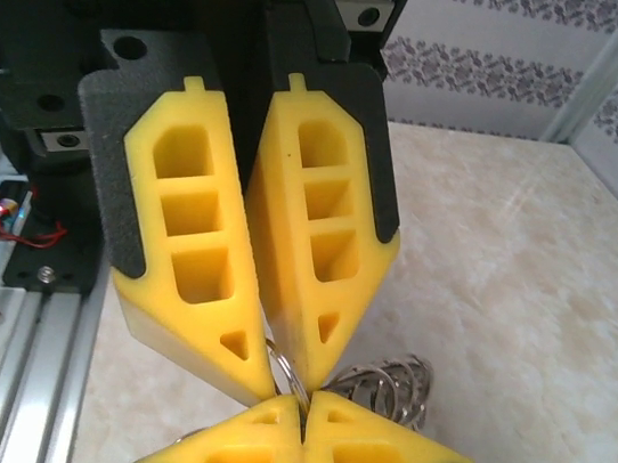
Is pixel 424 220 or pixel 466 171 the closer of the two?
pixel 424 220

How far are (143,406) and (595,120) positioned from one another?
851 millimetres

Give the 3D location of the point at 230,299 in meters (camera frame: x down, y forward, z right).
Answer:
(0.013, 0.085, -0.015)

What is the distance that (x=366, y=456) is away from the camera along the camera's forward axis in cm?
7.0

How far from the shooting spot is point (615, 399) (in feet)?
1.382

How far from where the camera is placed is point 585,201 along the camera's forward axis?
2.209 feet

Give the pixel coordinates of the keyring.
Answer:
(393, 388)

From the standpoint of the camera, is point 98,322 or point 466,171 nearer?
point 98,322

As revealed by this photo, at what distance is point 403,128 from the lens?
706 millimetres

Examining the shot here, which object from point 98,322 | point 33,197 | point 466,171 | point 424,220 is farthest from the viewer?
point 466,171

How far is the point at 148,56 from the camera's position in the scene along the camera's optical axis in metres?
0.088

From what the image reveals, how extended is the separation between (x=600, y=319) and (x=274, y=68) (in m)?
0.537

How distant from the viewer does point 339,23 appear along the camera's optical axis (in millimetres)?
103

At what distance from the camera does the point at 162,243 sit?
0.268ft

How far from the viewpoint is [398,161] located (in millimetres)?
635

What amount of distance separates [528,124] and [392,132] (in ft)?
1.055

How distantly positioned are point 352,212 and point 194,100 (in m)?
0.039

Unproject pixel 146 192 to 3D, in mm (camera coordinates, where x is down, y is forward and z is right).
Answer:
(-7, 82, -30)
